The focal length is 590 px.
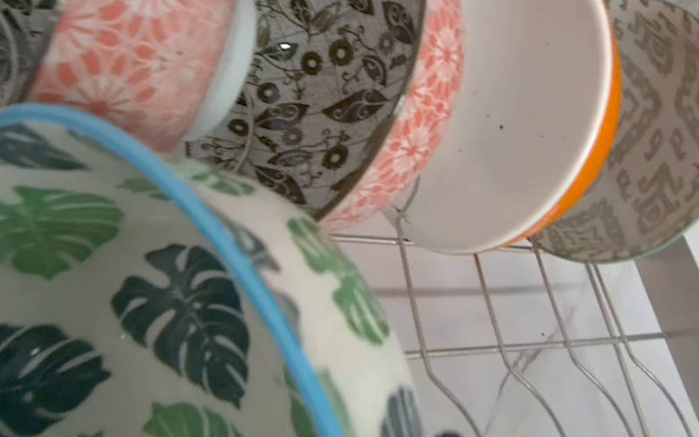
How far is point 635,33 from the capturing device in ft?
0.890

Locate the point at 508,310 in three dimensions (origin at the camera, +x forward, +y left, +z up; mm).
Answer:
(300, -81, -41)

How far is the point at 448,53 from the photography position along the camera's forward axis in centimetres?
15.5

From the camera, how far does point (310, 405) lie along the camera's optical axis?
6.9 cm

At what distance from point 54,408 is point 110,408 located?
12 millimetres

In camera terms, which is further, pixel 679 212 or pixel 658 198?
pixel 658 198

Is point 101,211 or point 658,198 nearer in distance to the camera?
point 101,211

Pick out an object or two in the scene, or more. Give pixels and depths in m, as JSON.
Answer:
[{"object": "green-leaf bowl", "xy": [119, 359], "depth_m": 0.147}]

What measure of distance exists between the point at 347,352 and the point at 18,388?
3.80 inches

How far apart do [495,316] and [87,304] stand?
20.3 cm

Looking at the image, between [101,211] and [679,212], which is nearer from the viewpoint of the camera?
[101,211]

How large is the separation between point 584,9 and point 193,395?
16.1 cm

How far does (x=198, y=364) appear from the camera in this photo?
143 millimetres

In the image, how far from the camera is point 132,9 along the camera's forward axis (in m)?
0.112

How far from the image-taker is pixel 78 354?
14.4 cm

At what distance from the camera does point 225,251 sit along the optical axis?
0.244ft

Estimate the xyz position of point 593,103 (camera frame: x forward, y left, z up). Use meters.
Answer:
(0.181, -0.078, 0.035)

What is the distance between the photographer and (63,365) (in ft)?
0.472
